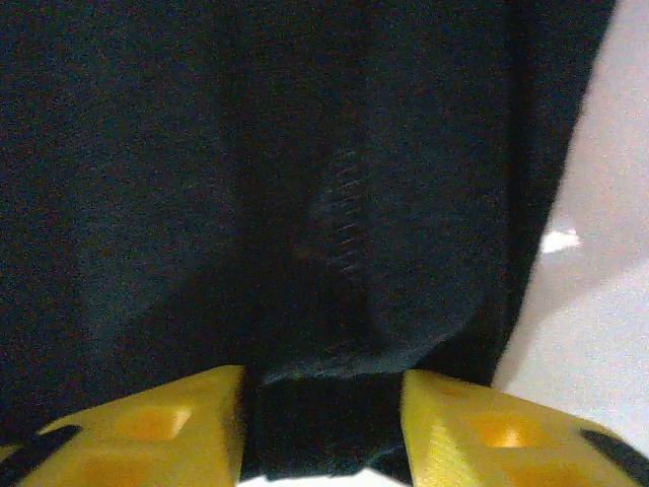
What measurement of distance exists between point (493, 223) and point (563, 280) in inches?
0.64

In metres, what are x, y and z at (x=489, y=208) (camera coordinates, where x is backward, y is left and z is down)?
(-0.076, -0.032, -0.007)

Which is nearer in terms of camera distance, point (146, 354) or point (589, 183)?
point (589, 183)

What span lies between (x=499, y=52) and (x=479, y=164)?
20 mm

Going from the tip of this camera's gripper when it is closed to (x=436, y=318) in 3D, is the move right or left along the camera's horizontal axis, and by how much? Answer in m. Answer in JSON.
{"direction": "right", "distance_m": 0.022}

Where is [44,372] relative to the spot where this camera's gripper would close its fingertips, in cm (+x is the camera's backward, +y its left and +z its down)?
(-0.1, 6.8, -0.2)

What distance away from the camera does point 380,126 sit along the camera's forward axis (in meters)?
0.073

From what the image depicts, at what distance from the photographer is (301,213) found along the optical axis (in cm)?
7.8

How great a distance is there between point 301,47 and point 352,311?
0.051 m

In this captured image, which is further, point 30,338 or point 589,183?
point 30,338

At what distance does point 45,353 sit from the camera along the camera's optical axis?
3.67 inches

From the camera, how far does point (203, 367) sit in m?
0.089

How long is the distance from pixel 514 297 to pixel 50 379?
0.107 meters

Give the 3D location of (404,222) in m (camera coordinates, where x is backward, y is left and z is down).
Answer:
(-0.076, -0.016, -0.004)

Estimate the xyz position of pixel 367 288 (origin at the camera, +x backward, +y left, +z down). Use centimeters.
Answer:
(-7.9, -0.9, 0.9)

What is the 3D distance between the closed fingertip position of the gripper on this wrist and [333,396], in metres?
0.010

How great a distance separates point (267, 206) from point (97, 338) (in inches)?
1.95

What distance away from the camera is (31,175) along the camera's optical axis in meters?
0.082

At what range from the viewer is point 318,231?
7.8 centimetres

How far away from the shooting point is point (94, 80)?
3.03 inches

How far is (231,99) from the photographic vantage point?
76 millimetres

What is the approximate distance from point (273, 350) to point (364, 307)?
2.2 cm

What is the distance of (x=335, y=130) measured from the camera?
74 mm

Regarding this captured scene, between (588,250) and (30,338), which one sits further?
(30,338)
